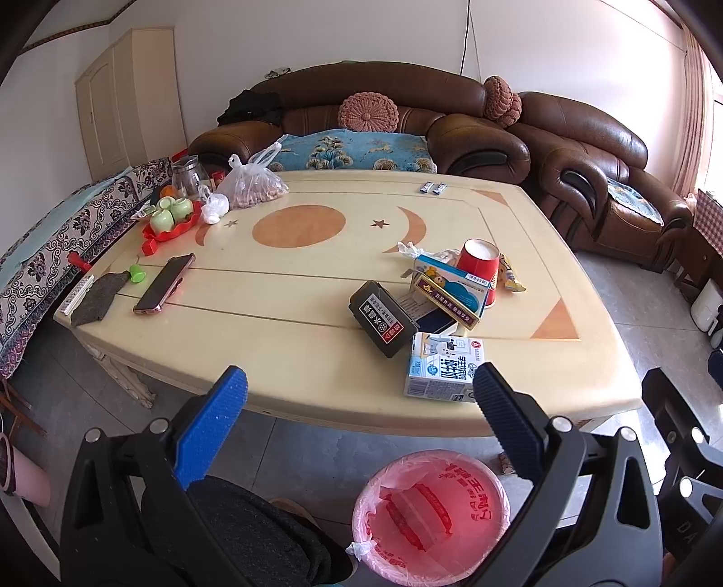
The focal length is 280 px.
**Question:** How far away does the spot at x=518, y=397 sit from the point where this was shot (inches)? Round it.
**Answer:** roughly 3in

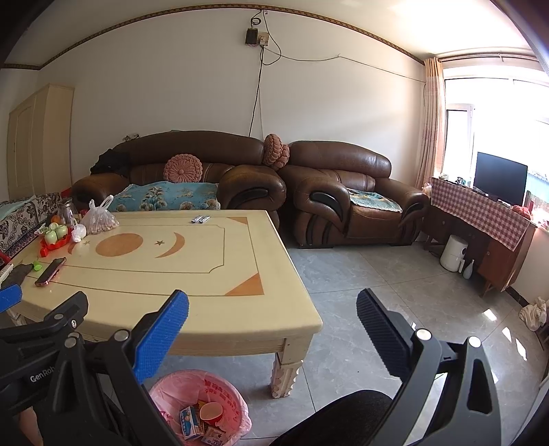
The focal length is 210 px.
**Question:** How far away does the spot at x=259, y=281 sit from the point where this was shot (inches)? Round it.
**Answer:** roughly 22in

